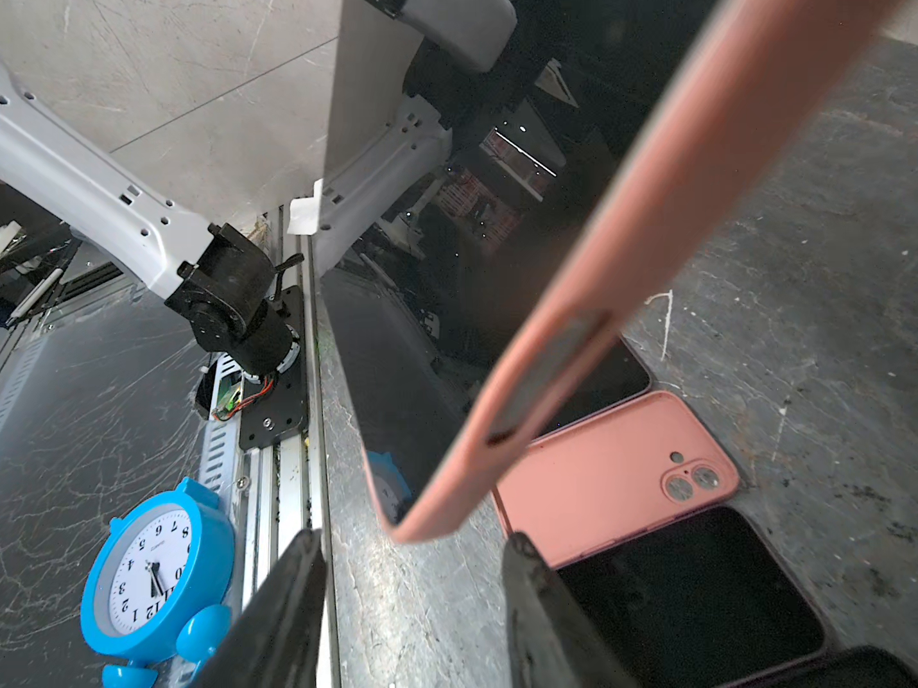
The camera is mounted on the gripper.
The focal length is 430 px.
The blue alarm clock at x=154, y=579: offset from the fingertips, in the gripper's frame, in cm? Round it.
It's 20 cm left, 23 cm down and 14 cm forward.

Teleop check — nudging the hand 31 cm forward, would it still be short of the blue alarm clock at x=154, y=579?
no

